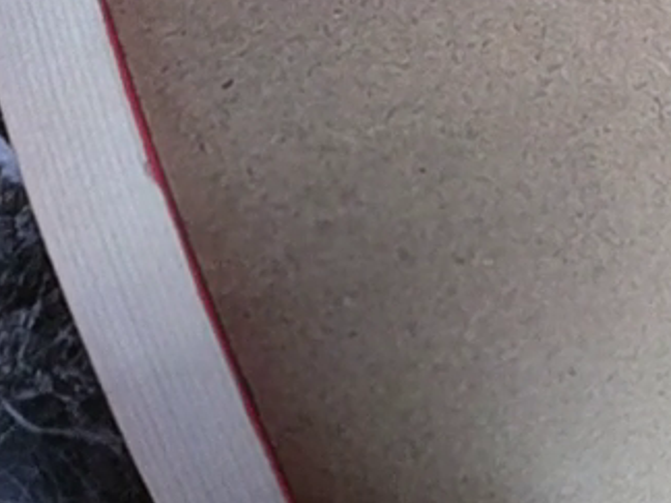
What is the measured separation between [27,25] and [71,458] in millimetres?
61

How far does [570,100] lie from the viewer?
96 mm

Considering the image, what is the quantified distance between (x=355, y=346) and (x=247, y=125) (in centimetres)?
3.3

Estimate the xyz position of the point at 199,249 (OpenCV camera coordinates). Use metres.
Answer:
(-0.018, 0.000, 0.095)

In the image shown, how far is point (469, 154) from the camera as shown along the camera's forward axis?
96 mm

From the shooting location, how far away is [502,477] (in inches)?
3.85

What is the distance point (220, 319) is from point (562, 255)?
0.048 metres

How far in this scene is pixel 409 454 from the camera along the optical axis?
9.7 centimetres

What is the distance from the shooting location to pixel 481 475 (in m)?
0.098

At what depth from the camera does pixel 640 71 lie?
9.7 centimetres

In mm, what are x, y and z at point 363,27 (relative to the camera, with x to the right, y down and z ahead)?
(4, -31, 94)

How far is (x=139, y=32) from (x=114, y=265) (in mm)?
34

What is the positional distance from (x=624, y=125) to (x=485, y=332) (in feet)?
0.120

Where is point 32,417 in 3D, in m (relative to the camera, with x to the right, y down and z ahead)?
(-0.045, 0.024, 0.098)

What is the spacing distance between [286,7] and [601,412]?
74 millimetres

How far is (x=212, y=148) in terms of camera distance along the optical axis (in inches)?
3.71

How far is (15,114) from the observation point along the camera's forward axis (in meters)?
0.080

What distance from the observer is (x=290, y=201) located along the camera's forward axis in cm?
9.5
